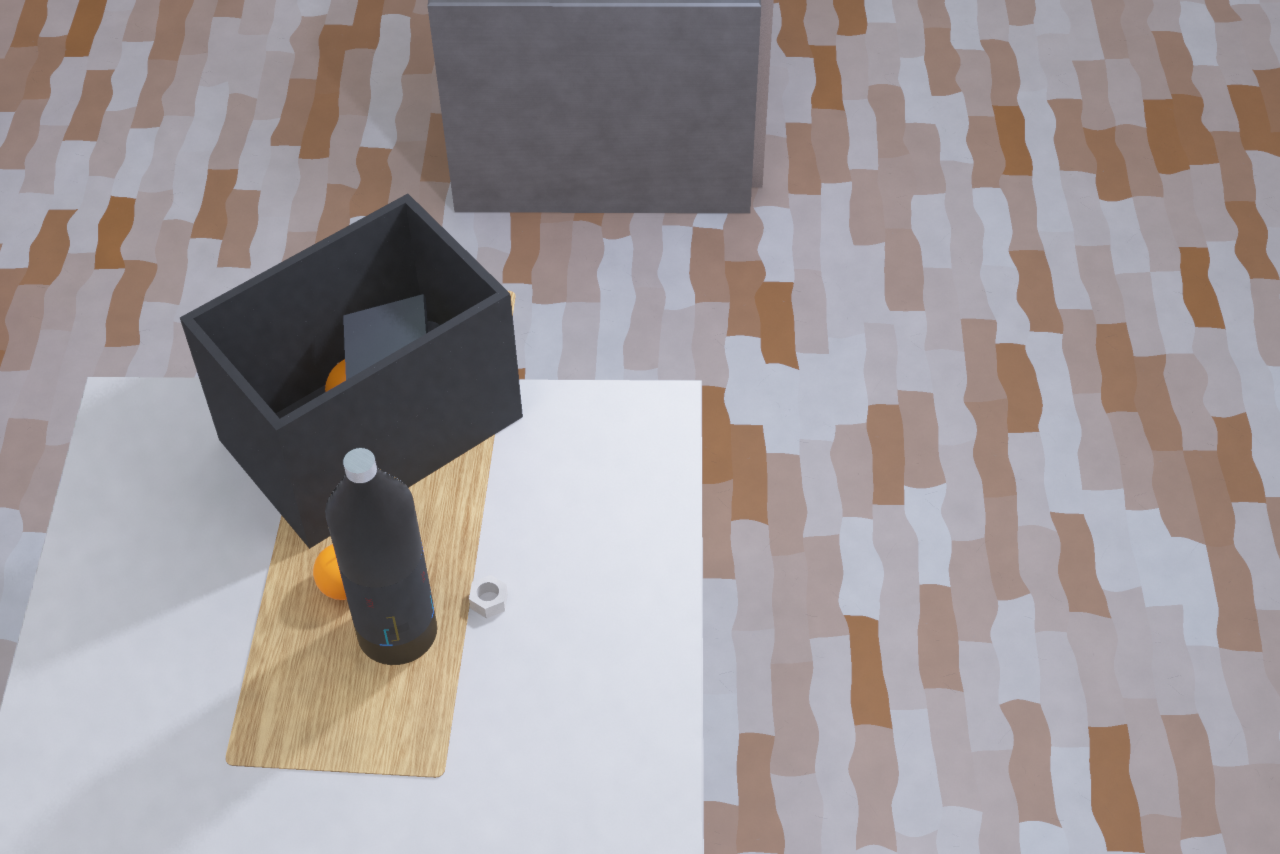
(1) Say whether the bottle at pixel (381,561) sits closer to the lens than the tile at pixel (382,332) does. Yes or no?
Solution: Yes
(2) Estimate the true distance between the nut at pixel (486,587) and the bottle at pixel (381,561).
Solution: About 0.23m
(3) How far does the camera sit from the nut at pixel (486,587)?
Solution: About 2.00m
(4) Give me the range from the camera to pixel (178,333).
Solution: About 3.20m
